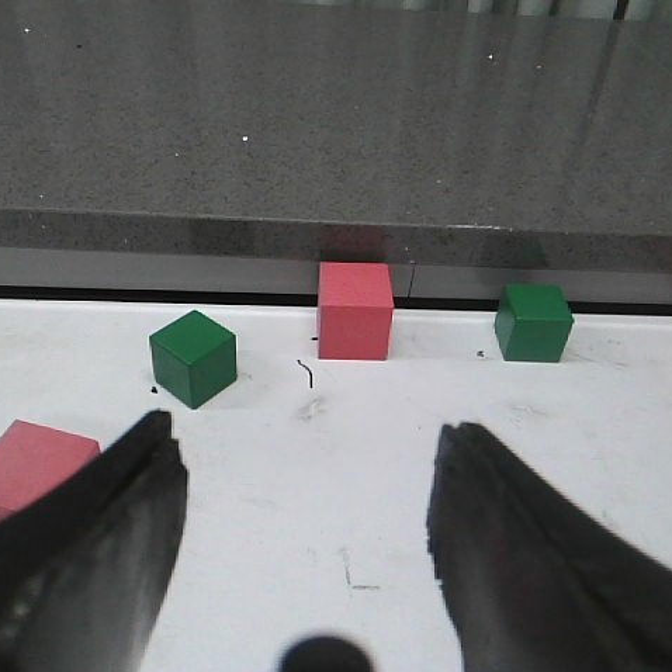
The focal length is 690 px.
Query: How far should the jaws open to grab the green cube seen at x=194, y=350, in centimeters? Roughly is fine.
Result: 7 centimeters
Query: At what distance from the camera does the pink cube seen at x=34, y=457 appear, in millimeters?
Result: 425 millimeters
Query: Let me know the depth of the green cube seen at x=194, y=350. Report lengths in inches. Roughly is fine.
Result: 20 inches
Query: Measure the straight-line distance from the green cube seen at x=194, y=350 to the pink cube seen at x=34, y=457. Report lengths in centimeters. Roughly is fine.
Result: 14 centimeters
